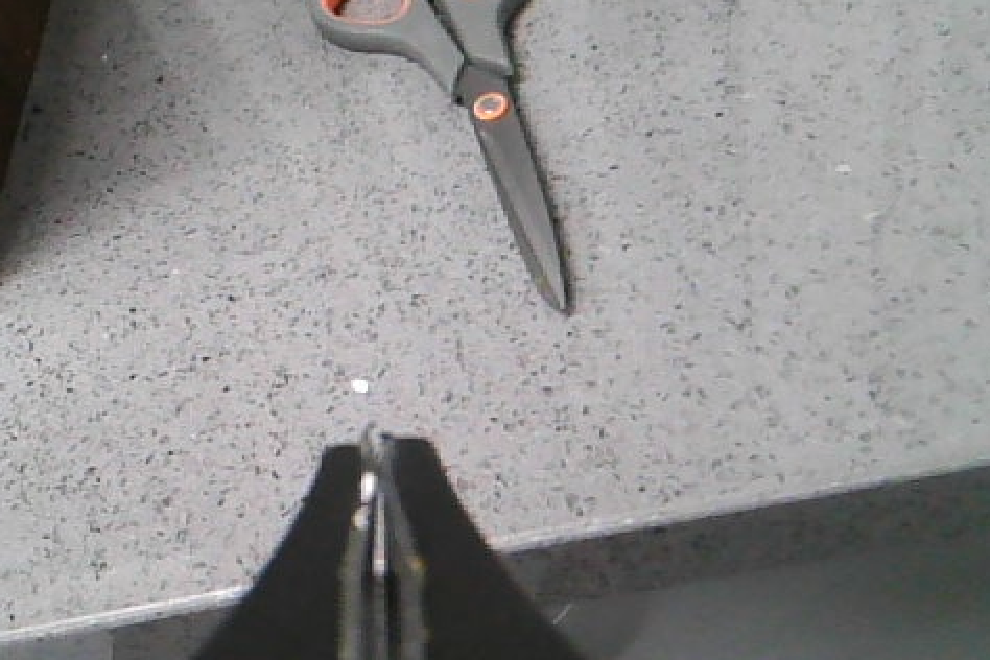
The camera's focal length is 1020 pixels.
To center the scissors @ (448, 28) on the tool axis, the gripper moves three centimetres to the right and one centimetre up.
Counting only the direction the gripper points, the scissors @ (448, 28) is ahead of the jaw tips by twenty-seven centimetres.
